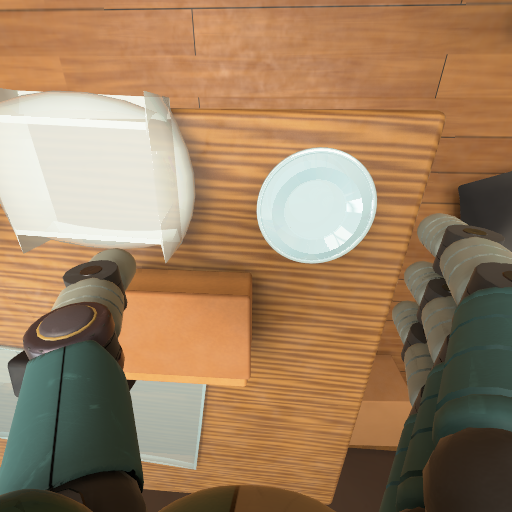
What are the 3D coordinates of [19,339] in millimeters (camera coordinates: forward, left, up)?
(595, 543, -192)

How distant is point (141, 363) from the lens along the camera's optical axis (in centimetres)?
41.1

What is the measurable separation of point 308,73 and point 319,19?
152 millimetres

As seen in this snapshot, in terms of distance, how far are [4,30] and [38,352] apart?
145.7 cm

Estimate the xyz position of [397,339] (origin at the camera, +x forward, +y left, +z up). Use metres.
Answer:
(1.472, -0.803, -0.474)

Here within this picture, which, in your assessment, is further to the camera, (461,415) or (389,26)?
(389,26)

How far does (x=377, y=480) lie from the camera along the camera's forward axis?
1.664 meters

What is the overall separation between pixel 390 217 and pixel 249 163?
0.240m

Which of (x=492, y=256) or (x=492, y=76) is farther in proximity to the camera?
(x=492, y=76)

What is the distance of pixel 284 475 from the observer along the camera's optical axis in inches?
31.10

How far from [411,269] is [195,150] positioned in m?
0.331

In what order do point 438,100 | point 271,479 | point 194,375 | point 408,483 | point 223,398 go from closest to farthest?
point 408,483 → point 194,375 → point 223,398 → point 271,479 → point 438,100

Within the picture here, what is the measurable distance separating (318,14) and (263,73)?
24.4cm

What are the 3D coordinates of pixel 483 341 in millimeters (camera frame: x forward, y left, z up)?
(71, -62, -23)

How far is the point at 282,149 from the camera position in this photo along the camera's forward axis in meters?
0.380

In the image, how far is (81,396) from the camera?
8.8 cm

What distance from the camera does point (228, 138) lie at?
0.378m

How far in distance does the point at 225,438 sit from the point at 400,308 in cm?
72.3

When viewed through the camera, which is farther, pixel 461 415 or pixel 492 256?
pixel 492 256

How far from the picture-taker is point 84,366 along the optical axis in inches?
3.91

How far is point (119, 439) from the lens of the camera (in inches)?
3.23

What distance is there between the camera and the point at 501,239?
13.3 centimetres

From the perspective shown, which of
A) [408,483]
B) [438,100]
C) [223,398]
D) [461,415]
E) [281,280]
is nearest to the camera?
[461,415]
